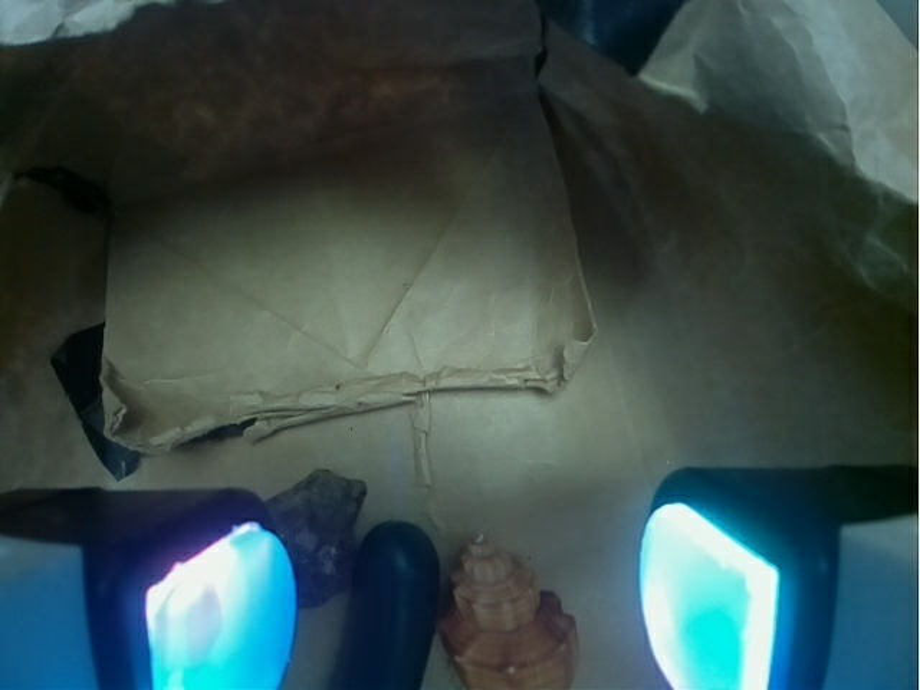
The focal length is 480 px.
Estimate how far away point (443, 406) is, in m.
0.143
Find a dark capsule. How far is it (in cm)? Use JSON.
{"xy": [391, 604], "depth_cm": 11.6}
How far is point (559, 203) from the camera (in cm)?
14.3
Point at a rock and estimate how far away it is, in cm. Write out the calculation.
Position in the image: (318, 519)
Edge pixels: (308, 474), (347, 585)
Span in the image = √((347 − 308)² + (585 − 474)²) = 118 px
Real span ≈ 3.1 cm
Depth = focal length × real span ÷ span in the image = 480 × 3.1 ÷ 118 = 12.6 cm
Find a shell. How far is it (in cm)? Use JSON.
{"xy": [505, 621], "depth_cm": 11.2}
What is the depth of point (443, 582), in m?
0.135
